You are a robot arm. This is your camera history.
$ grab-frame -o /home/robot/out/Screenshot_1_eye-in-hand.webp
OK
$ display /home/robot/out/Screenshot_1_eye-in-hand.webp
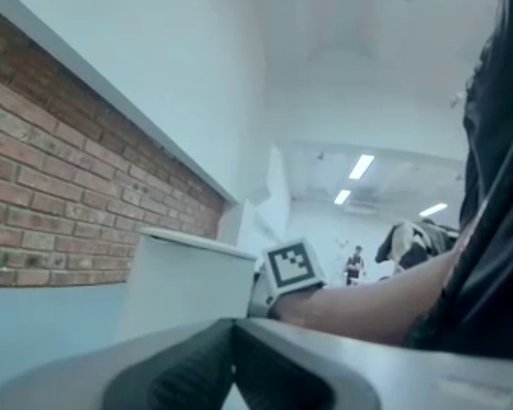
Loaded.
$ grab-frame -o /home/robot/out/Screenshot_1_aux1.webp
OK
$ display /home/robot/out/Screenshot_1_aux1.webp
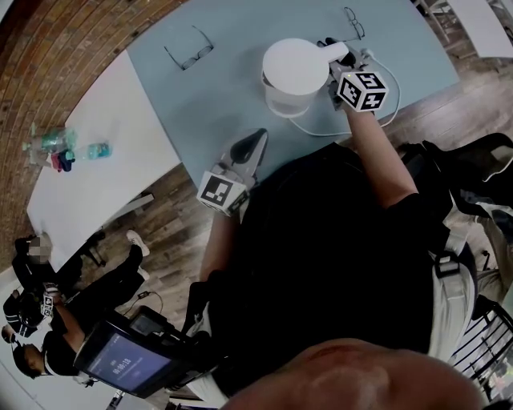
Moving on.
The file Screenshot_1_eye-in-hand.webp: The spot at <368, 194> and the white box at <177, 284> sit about 601.8 cm from each other.
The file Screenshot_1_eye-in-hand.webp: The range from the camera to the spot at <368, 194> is 548.5 cm.
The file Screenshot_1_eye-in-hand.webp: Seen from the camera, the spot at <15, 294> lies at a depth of 39.0 cm.
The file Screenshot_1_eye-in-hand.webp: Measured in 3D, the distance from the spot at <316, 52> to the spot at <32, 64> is 260.5 cm.
